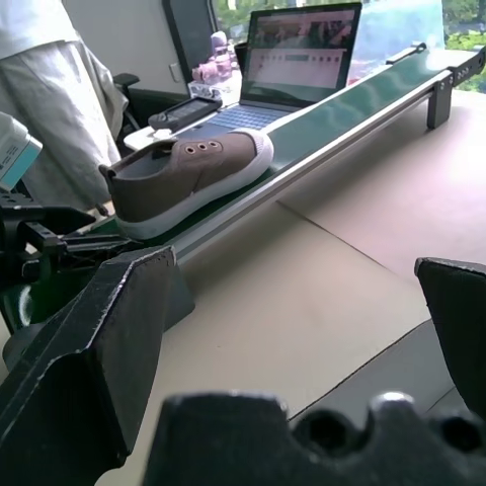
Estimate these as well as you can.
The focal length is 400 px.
How far does the camera sit from the shoe (mm)? Roughly is fine. Answer: 334 mm
To grasp the shoe, what opening width is needed (mm)? Roughly is fine. Answer: 63 mm
